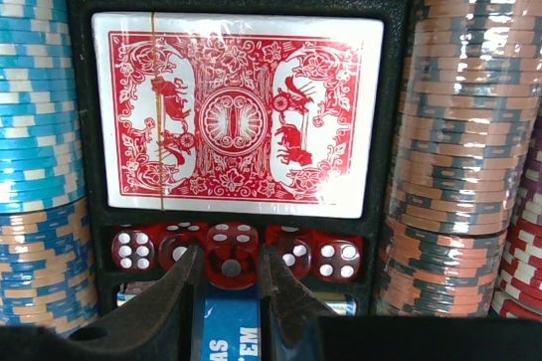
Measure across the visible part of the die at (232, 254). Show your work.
True size ≈ 2.4 cm
Endpoints: (232, 223), (232, 288)
Size in the image = 288 - 223 = 65 px
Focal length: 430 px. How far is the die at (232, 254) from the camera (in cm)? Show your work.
Depth = focal length × true size / size in the image = 430 × 2.4 / 65 = 15.9 cm
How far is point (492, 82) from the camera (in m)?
0.114
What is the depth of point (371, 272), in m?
0.157
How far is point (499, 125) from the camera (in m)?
0.117
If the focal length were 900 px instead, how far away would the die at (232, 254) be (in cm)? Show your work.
Depth = focal length × true size / size in the image = 900 × 2.4 / 65 = 33.2 cm
